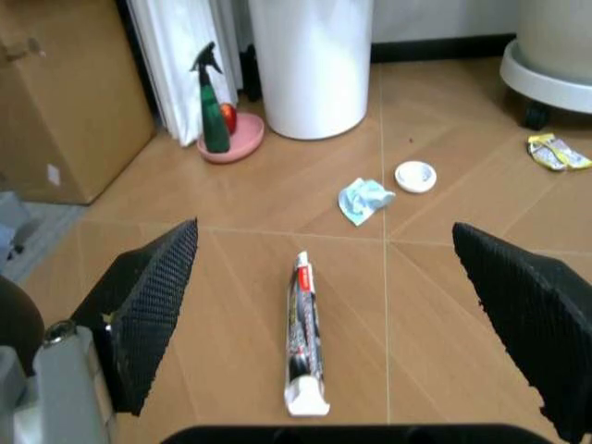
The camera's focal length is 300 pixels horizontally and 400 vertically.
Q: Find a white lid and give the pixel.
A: (x=413, y=175)
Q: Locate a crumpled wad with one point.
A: (x=363, y=199)
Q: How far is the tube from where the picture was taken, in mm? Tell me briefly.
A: 465 mm, roughly.
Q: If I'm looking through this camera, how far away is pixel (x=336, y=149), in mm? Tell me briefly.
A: 865 mm or so.
